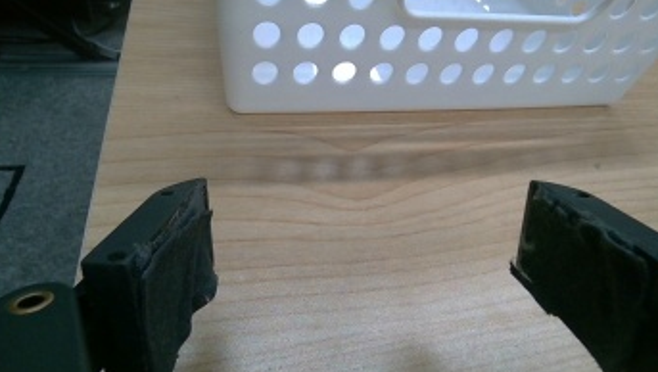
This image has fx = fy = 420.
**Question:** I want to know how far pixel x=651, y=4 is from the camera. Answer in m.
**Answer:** roughly 0.167 m

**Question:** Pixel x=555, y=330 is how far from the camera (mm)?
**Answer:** roughly 129 mm

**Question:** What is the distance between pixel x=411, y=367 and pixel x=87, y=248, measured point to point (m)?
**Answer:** roughly 0.100 m

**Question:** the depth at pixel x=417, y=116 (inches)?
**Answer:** roughly 7.4 in

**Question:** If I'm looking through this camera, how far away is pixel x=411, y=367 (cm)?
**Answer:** roughly 11.5 cm

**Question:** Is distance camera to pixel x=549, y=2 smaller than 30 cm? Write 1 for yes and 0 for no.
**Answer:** 1

